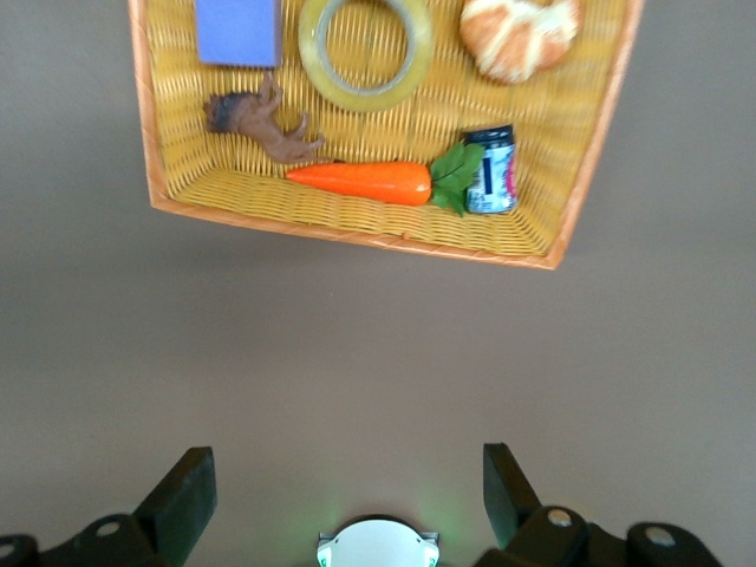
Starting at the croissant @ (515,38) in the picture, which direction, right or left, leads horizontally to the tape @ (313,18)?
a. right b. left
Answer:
b. left
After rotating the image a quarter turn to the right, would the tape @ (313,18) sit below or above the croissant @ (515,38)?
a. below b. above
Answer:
b. above
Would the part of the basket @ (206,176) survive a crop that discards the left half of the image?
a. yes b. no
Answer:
b. no
